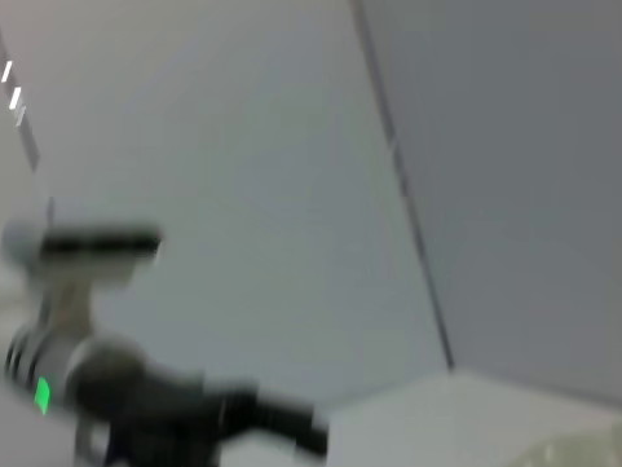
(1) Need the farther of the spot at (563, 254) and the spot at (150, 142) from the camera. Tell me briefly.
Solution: Looks like the spot at (150, 142).
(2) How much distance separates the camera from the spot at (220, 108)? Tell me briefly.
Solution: Maybe 86.8 centimeters.
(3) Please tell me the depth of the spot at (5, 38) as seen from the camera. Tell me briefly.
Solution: The spot at (5, 38) sits about 79.7 centimeters away.
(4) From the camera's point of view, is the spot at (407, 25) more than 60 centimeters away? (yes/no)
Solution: yes
